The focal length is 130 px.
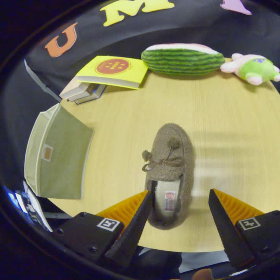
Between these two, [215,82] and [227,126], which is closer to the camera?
[227,126]

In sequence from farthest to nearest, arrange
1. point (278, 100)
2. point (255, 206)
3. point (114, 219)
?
point (278, 100) > point (255, 206) > point (114, 219)

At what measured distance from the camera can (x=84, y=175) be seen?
1.178ft

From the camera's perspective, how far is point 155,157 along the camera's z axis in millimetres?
221

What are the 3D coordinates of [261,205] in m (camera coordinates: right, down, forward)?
(0.229, 0.163, 0.125)

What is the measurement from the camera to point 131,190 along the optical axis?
10.68 inches

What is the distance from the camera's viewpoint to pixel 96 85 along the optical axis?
48.2 cm

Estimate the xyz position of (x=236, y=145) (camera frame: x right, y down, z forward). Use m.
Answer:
(0.208, 0.015, 0.215)

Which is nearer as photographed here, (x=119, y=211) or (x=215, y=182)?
(x=119, y=211)

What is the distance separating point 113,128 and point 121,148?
9.1 cm

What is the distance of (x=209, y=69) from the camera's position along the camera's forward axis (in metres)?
0.29

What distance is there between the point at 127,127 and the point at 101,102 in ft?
0.74

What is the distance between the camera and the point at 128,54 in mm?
531

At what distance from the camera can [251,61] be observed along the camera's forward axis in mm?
183

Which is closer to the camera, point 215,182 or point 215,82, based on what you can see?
point 215,182

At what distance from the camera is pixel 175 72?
0.35 metres

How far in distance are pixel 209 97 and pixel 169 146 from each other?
23.5 cm

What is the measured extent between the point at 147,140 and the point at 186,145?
4.67 inches

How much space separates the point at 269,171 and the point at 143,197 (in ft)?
0.88

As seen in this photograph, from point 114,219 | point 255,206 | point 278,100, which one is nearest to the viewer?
point 114,219

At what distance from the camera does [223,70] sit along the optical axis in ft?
0.94

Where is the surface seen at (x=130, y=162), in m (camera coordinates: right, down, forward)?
(-0.025, 0.062, 0.305)

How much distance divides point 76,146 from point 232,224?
15.72 inches
